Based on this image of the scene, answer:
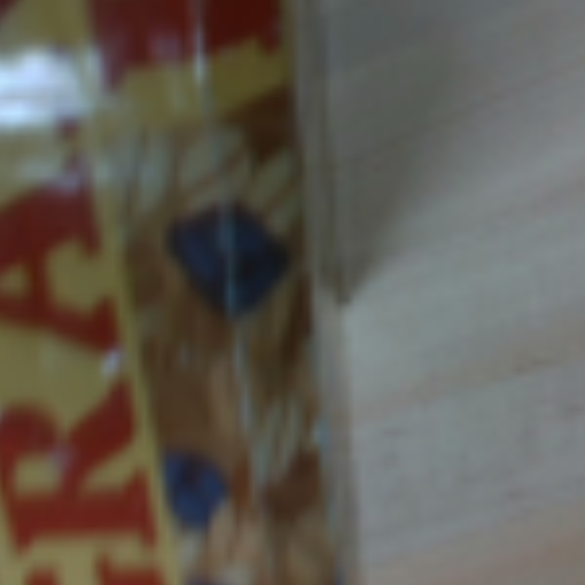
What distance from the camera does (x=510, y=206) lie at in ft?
0.744

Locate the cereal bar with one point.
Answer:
(120,292)

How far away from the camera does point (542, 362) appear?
0.246m

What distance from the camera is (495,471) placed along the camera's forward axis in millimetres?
261

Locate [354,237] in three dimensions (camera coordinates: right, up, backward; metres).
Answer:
(0.015, 0.010, -0.231)

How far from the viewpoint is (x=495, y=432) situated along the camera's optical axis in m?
0.256

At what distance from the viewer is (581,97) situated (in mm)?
215

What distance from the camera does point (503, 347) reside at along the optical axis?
0.800 feet

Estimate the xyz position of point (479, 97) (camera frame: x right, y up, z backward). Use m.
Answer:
(0.042, 0.033, -0.215)

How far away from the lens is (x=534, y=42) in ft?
0.688

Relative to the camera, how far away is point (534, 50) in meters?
0.211
